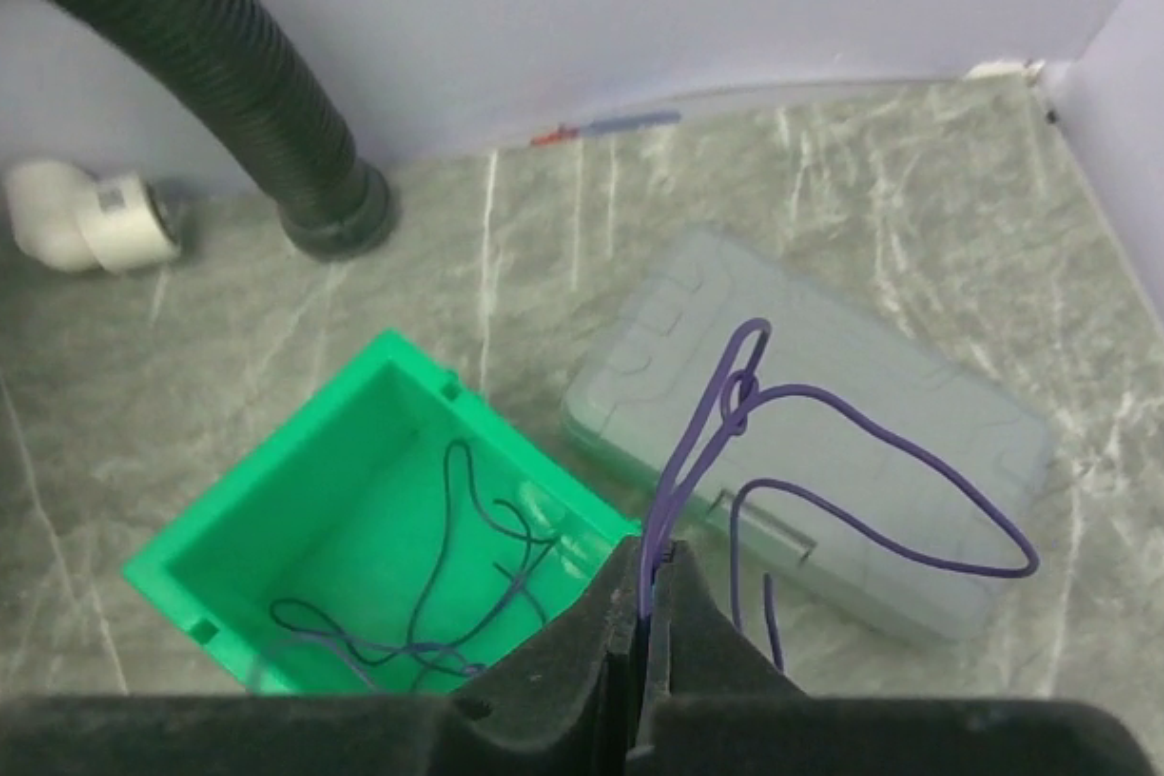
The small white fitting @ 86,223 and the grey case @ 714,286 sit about 268 millimetres from each other.
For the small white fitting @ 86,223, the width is 37 millimetres.
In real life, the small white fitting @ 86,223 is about 62 millimetres long.
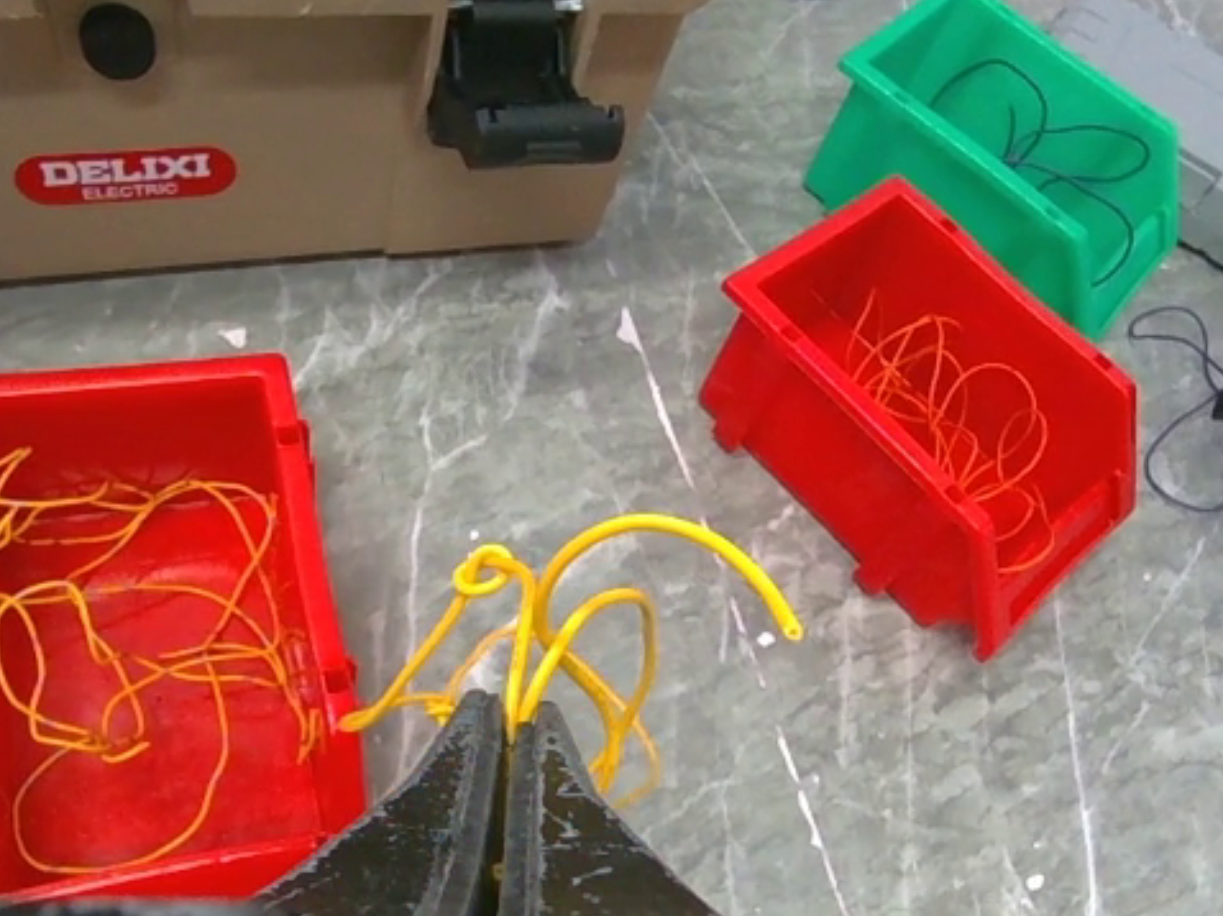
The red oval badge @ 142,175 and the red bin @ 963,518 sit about 334 millimetres from each other.
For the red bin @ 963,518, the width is 130 millimetres.
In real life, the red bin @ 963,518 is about 188 millimetres long.
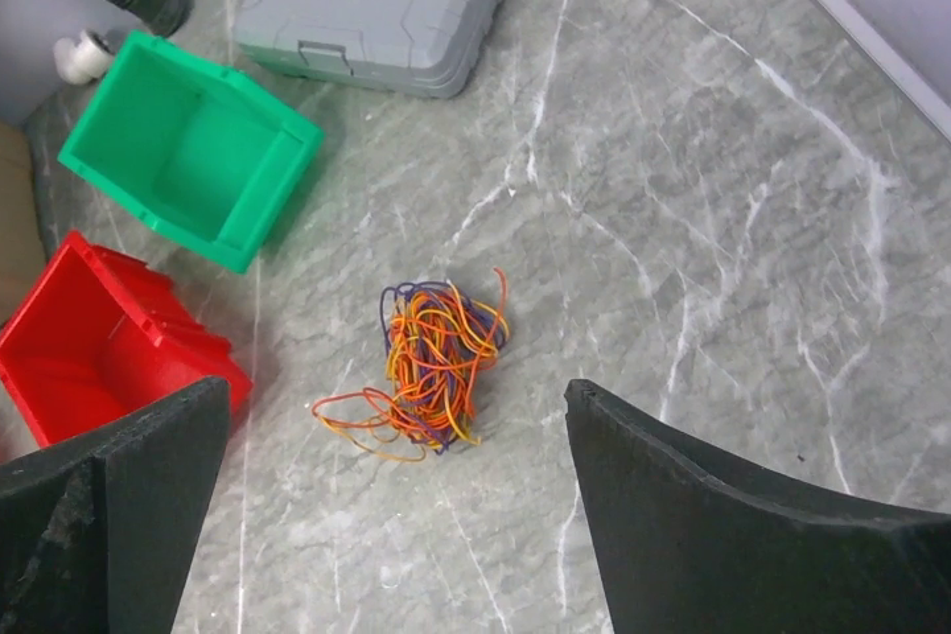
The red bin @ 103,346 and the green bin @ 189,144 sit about 190 millimetres from each other.
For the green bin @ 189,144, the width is 121 millimetres.
